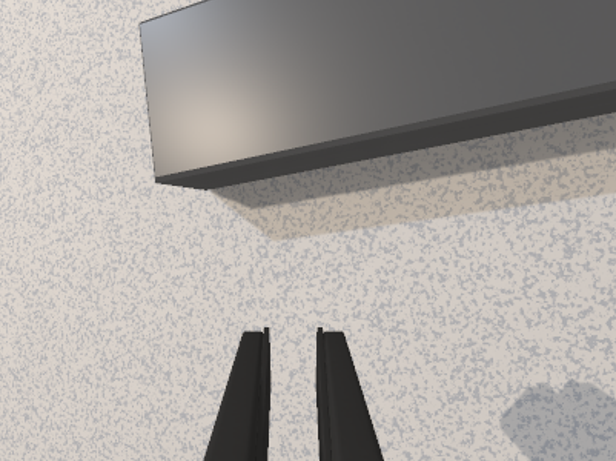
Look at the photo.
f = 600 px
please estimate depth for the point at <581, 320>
0.147m
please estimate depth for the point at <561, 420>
0.148m
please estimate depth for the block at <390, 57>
0.137m
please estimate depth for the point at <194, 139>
0.157m
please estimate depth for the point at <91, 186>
0.206m
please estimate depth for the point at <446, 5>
0.132m
